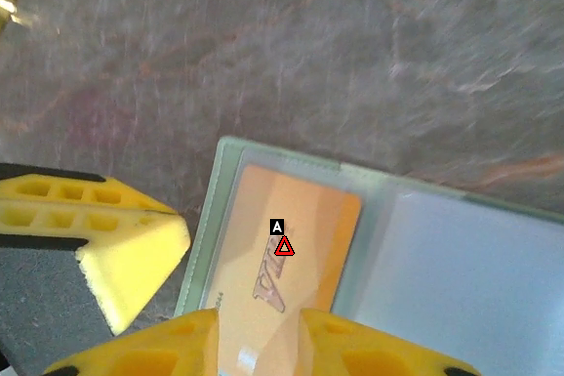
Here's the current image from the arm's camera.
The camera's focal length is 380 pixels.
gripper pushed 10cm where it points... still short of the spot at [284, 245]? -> no
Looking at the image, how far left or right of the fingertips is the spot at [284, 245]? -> 1.0cm right
